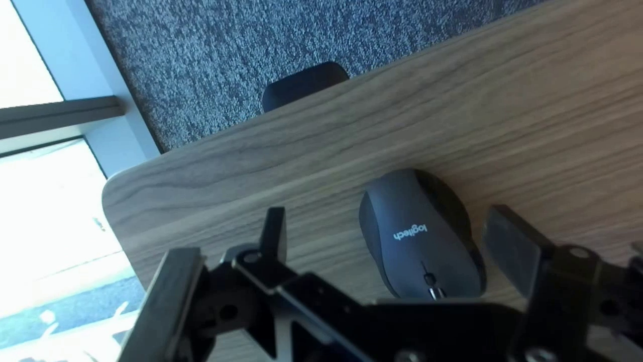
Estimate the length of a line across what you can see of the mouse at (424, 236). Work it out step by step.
Real size ≈ 6.7 cm
Edge pixels: (371, 254), (469, 222)
Apparent size = √((469 − 371)² + (254 − 222)²) = 103 px
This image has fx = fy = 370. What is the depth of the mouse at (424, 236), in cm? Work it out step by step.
Distance = focal length × real size / apparent size = 370 × 6.7 / 103 = 24.1 cm
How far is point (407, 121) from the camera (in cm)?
24.3
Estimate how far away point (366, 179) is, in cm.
25.8
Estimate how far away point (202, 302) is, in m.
0.104
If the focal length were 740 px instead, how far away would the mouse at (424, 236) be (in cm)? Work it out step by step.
Distance = focal length × real size / apparent size = 740 × 6.7 / 103 = 48.1 cm
